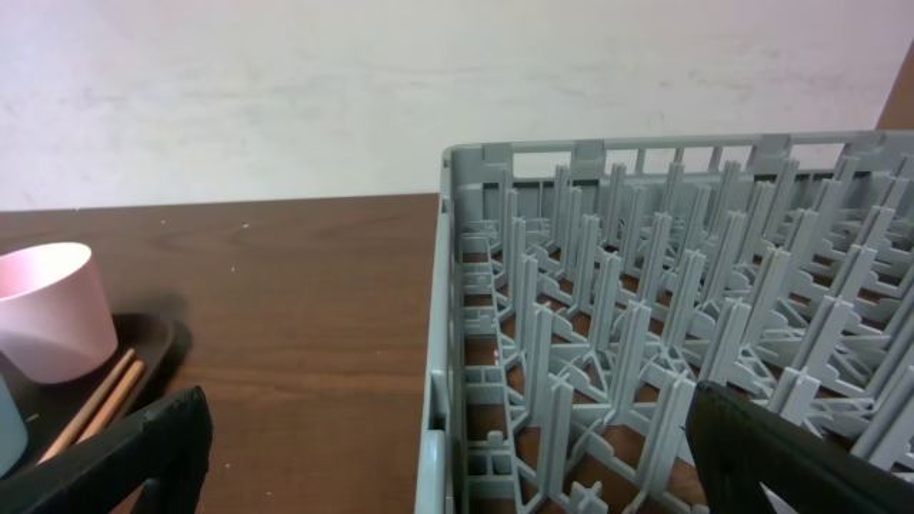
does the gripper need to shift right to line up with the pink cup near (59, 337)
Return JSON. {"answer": false}
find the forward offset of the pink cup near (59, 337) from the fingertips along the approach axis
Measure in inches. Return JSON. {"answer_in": 7.5}
